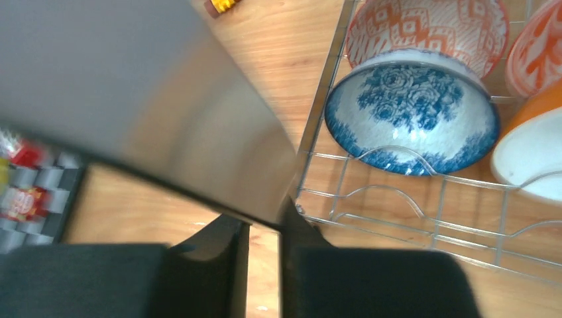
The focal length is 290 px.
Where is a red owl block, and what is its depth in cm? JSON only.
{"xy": [28, 200], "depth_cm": 44.1}
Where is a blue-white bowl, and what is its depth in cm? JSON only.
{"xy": [408, 104], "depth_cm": 22.8}
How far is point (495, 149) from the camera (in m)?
0.18
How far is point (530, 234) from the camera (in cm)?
23.4
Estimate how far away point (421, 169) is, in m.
0.24
